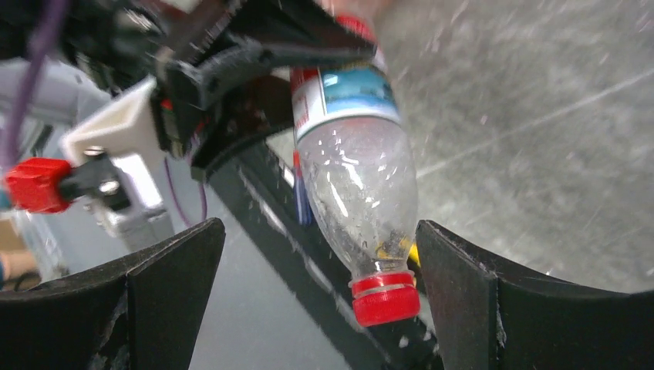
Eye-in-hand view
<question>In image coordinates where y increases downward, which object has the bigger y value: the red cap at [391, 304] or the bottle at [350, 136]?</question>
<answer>the red cap</answer>
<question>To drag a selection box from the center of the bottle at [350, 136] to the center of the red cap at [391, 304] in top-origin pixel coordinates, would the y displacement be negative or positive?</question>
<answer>positive</answer>
